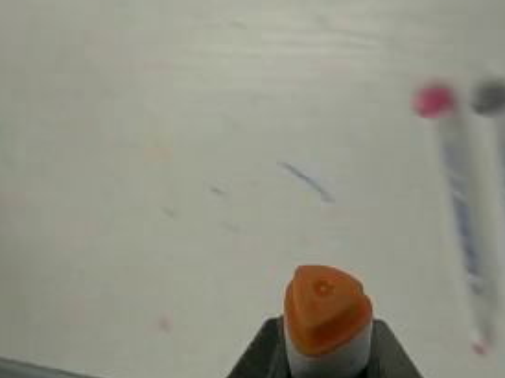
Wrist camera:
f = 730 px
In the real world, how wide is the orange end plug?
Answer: 1.3 centimetres
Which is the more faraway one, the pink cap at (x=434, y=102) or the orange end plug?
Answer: the pink cap
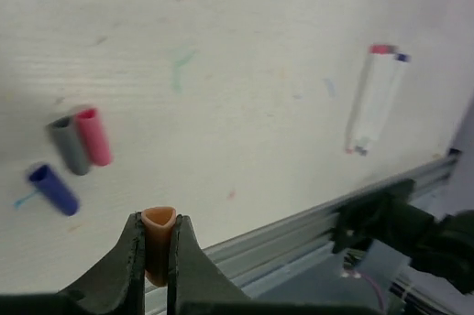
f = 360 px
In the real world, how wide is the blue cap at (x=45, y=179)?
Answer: 1.1 centimetres
